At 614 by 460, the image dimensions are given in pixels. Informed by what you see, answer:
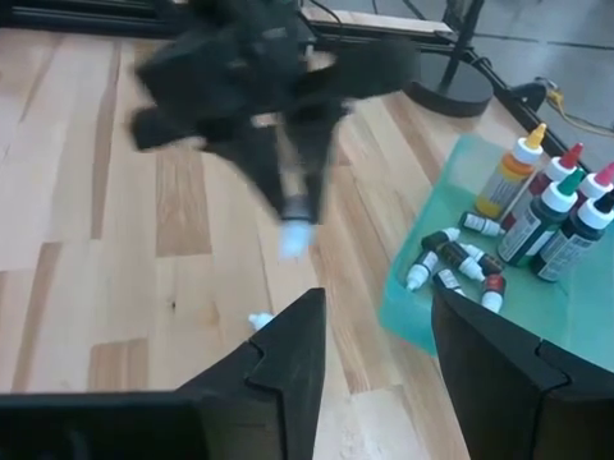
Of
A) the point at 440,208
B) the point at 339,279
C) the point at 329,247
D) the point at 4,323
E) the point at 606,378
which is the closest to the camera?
the point at 606,378

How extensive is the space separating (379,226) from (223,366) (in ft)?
1.25

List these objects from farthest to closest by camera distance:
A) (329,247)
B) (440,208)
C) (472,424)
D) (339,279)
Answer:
(440,208)
(329,247)
(339,279)
(472,424)

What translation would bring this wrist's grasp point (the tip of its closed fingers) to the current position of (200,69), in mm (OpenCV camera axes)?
(-67, -91, 83)

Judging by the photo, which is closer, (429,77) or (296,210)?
(296,210)

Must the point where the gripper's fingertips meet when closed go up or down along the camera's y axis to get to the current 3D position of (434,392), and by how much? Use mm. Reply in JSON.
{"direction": "down", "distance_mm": 110}

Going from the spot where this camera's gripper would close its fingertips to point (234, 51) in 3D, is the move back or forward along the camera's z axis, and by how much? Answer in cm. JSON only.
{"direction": "forward", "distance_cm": 8.7}

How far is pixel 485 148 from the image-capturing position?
0.45 meters

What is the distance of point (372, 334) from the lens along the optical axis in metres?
0.35

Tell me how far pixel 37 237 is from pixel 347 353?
0.28m

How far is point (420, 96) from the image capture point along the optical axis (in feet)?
2.04

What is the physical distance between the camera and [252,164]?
0.26 m

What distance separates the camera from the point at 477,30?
332.1cm

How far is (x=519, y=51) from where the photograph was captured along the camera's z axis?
3165 millimetres

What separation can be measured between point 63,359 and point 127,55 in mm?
441

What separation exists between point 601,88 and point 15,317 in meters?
3.78

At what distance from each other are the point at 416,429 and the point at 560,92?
3241 mm

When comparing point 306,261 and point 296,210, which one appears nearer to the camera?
point 296,210

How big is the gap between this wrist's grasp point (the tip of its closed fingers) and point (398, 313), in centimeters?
23.3

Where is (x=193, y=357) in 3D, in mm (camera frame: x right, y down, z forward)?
(-83, 94, 314)

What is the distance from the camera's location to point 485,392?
7.3 cm

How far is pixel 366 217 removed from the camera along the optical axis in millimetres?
441

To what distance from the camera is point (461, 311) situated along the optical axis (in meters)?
0.09

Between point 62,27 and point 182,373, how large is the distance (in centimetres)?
54.0

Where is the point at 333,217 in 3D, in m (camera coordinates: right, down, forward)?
(0.028, -0.013, 0.433)

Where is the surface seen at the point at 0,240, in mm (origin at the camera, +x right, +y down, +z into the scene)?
(-249, 9, 357)
